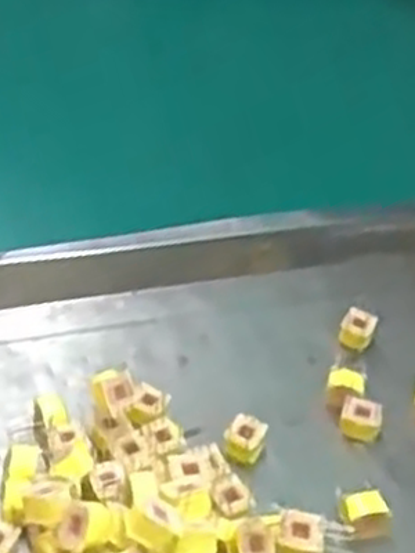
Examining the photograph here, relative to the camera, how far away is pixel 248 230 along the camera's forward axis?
1.592ft

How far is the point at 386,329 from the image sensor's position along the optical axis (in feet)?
1.543

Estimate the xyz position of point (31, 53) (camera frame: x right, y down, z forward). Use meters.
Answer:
(-0.231, -0.293, 1.199)

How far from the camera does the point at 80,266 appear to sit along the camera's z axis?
18.05 inches

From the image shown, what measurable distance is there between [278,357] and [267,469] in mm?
63

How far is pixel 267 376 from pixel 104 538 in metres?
0.132

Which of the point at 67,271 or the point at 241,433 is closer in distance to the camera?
the point at 241,433

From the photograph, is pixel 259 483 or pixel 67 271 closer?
pixel 259 483

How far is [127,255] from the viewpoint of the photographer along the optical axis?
46.5 centimetres

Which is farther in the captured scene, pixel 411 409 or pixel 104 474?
pixel 411 409

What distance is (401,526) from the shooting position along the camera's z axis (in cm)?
37.9

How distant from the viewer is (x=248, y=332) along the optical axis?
458 mm

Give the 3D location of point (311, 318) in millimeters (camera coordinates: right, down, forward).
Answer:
(50, 20, 467)

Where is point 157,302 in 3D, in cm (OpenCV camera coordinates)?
(-2.5, 1.2, 46.5)

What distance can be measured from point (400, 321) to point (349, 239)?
5.4 cm

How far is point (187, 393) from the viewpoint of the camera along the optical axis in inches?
16.71

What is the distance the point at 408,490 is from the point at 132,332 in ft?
0.462

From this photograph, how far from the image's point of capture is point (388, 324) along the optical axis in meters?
0.473

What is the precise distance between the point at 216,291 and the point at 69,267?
75 millimetres

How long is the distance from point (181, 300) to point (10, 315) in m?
0.085

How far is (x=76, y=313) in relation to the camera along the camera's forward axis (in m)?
0.453
